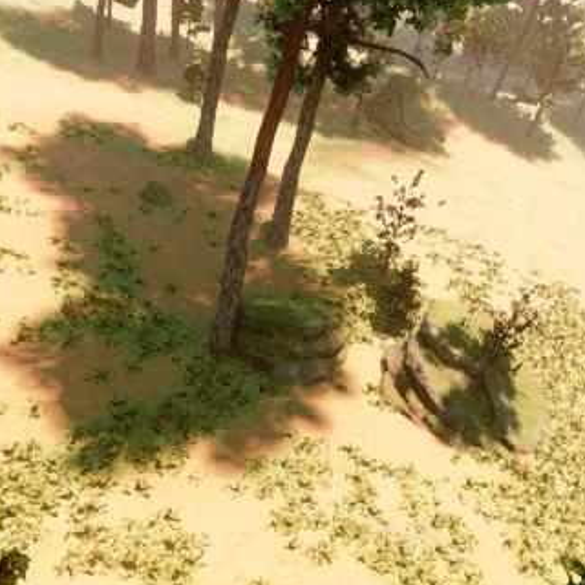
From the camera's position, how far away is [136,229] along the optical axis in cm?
3053

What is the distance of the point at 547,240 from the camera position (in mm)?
41804

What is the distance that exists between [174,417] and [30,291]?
7.86m

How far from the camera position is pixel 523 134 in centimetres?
6191

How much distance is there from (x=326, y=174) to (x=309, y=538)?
98.4ft

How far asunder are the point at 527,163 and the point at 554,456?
4182 centimetres

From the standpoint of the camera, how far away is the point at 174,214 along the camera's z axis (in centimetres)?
3264

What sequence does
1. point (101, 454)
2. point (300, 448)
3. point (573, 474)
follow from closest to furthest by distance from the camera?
point (101, 454)
point (300, 448)
point (573, 474)

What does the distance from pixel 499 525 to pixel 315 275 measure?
15733 millimetres

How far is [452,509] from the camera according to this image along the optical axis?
20127mm

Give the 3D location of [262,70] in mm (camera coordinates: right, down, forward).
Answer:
(-2564, -21717, 58848)

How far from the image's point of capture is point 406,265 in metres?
26.6

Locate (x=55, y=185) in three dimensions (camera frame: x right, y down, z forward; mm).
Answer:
(-11464, -5305, 31685)

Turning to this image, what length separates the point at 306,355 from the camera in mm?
23965

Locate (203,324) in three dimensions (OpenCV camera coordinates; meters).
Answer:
(-3.62, 1.40, 26.19)

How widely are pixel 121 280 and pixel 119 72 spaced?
27.1m

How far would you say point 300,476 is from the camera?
65.6 ft

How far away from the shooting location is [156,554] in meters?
16.6

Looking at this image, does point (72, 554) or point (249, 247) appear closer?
point (72, 554)

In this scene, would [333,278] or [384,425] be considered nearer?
[384,425]

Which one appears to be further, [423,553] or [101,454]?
[101,454]

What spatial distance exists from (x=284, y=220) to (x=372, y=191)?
12.0 metres

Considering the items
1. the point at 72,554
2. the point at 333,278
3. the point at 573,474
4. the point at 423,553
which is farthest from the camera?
the point at 333,278
